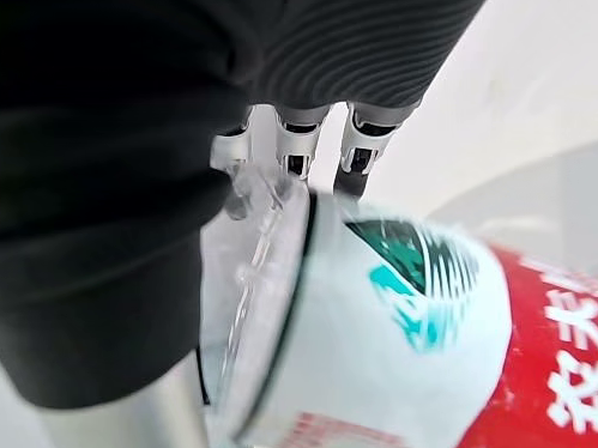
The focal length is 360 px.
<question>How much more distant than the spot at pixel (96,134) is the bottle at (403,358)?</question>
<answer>Close to 3.8 cm.</answer>
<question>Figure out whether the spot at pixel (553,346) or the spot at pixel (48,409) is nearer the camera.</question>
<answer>The spot at pixel (48,409) is closer.</answer>
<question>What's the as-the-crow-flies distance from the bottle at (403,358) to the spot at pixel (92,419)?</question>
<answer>I'd say 6.2 cm.</answer>
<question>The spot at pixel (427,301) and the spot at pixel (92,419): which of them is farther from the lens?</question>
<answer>I'd go with the spot at pixel (427,301).</answer>
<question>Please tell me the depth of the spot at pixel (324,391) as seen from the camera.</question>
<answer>Maybe 7.8 cm.</answer>
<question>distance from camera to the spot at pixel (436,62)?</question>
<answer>Close to 7.6 cm.</answer>
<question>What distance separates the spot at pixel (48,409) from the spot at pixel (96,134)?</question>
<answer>5.0 cm</answer>
